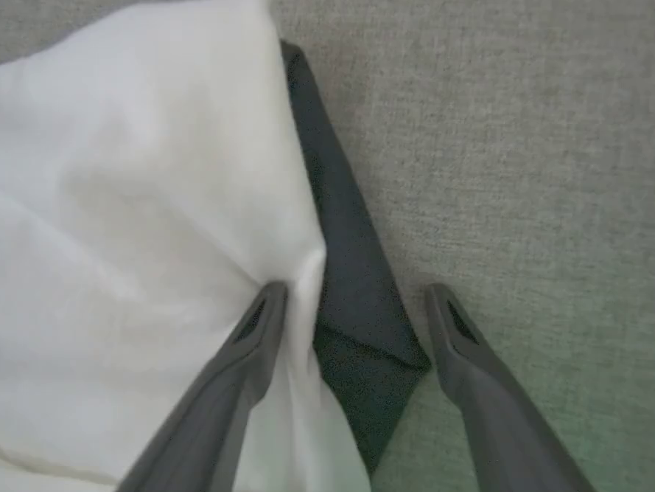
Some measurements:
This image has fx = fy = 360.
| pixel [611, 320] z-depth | 8.0 cm |
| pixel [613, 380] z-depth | 7.9 cm |
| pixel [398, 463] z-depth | 9.5 cm |
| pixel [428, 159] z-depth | 9.4 cm |
